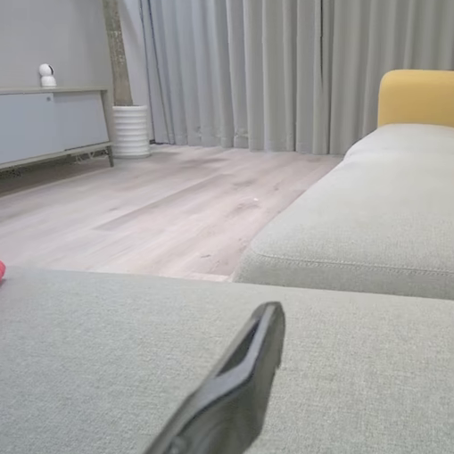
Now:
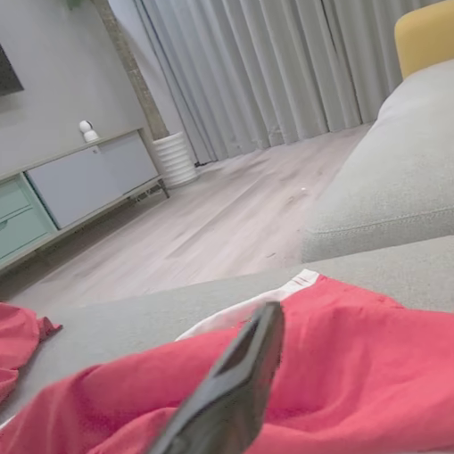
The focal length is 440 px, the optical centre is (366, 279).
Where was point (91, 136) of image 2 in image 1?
[49, 82]
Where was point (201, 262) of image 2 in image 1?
[129, 244]
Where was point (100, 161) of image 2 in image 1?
[51, 110]
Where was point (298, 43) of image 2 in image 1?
[288, 61]
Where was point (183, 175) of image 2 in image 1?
[134, 148]
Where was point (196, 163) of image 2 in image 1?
[152, 140]
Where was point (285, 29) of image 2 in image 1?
[280, 45]
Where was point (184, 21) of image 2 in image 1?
[181, 3]
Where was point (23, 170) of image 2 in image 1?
out of view
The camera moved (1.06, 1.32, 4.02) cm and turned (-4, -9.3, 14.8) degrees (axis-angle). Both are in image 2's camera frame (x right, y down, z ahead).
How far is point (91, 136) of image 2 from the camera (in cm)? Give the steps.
Match in image 1: (49, 82)
Lens distortion: too large to triangulate
Depth by eye ~ 294.8 cm
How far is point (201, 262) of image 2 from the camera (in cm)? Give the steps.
Match in image 1: (129, 244)
Lens distortion: small
With the camera's turn undone = (129, 244) rotated by (4, 9.3, -14.8) degrees = (208, 266)
Disparity in x = 208 - 201 = 7 px, too small to triangulate
Depth by eye ~ 171.8 cm
